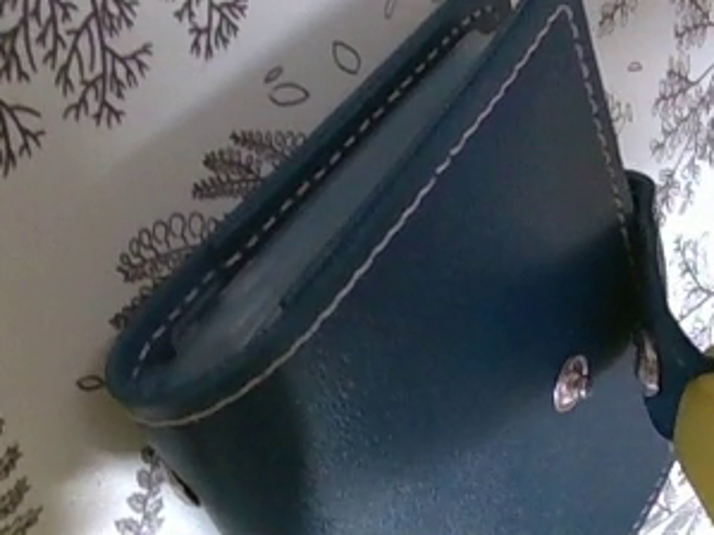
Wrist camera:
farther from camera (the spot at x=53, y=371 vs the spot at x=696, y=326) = spot at x=696, y=326
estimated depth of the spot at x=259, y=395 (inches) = 3.6
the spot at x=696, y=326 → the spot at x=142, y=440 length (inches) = 6.0
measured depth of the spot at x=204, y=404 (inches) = 3.5
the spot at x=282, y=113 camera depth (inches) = 4.2
